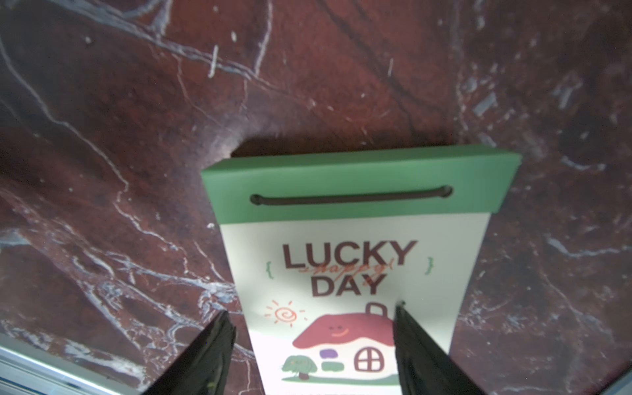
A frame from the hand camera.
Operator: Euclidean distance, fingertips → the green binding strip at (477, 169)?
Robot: About 3.2 in.
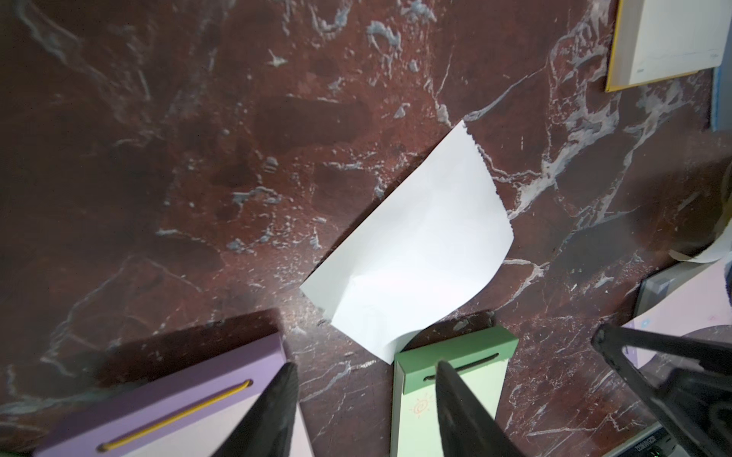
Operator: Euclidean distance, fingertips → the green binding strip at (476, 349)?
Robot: About 4.5 in.
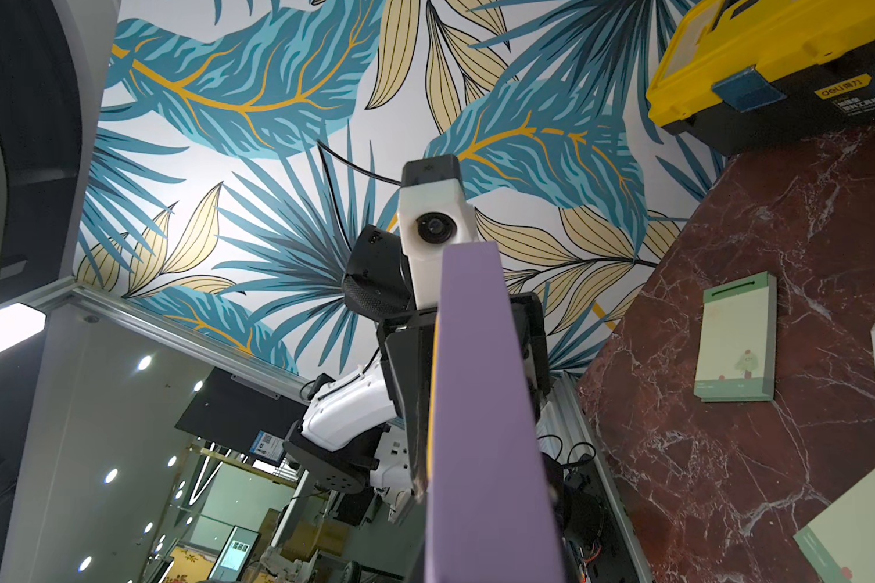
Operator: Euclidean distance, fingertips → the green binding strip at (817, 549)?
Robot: About 15.5 in.
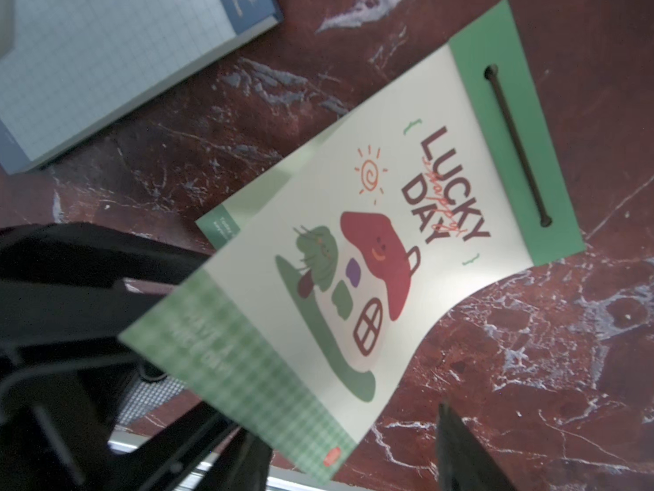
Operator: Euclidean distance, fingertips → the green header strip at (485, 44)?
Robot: About 4.8 in.
